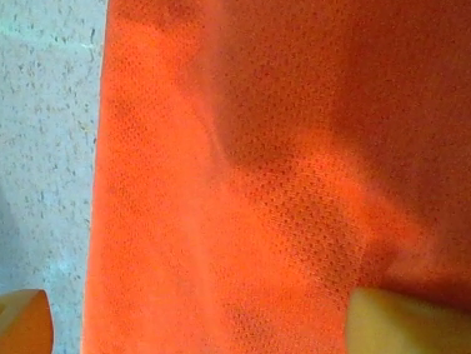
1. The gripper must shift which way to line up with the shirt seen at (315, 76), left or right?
right
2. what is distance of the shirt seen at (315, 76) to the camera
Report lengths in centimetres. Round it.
10 cm
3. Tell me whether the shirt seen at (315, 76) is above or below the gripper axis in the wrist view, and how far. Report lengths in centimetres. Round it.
up by 4 cm
